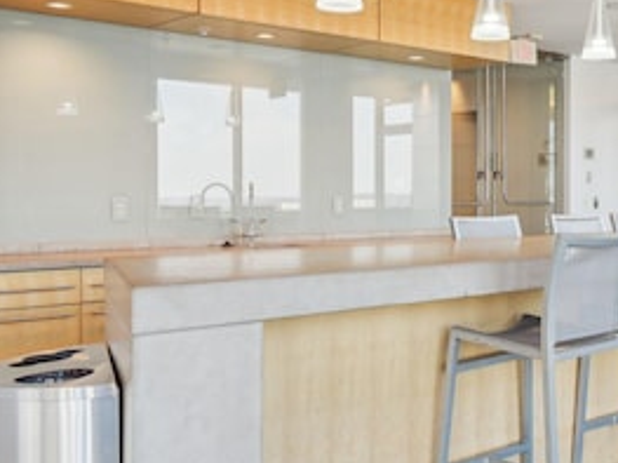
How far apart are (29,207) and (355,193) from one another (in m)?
2.20

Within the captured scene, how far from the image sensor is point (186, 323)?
1.97 m

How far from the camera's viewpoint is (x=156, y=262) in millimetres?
2542

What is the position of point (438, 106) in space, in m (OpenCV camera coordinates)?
(1.04, -1.00, 6.52)

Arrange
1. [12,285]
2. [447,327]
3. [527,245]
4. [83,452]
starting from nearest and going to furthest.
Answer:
[83,452], [447,327], [527,245], [12,285]

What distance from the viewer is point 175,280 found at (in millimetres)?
2034

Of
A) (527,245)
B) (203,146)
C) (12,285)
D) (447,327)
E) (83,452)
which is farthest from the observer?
(203,146)

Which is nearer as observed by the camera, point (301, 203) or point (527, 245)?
point (527, 245)

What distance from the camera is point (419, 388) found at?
266 centimetres

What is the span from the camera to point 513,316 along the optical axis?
2.88 meters

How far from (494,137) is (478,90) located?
48 cm

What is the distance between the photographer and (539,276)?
8.40 ft

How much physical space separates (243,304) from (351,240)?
3.83m

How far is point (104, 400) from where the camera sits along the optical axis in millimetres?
2117

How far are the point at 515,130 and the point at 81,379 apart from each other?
653cm

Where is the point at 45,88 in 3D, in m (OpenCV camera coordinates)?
(-1.44, -0.81, 5.03)

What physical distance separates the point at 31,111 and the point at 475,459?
3.41 meters

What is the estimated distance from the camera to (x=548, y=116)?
8338 mm

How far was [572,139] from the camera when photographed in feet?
27.5

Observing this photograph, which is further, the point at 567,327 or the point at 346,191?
the point at 346,191

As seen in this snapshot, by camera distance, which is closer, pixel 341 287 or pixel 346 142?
pixel 341 287

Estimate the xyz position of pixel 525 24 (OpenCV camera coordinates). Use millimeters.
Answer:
(1873, -1799, 6931)

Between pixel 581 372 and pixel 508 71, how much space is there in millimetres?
5473
